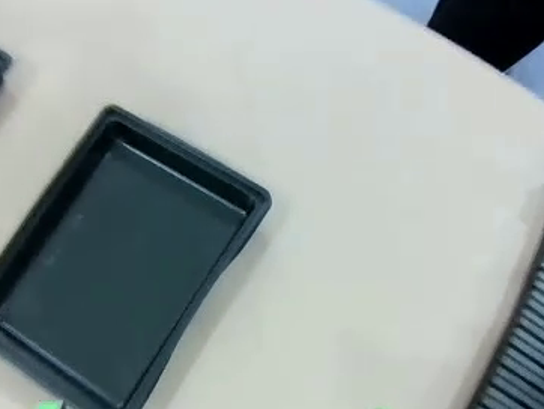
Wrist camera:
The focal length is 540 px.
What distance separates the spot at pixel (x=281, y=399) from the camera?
0.346 m
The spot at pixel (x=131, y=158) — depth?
0.389 m
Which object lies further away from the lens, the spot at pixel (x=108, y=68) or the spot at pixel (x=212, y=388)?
the spot at pixel (x=108, y=68)
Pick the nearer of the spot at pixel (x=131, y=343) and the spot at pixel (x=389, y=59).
the spot at pixel (x=131, y=343)
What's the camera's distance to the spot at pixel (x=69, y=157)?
0.354 m
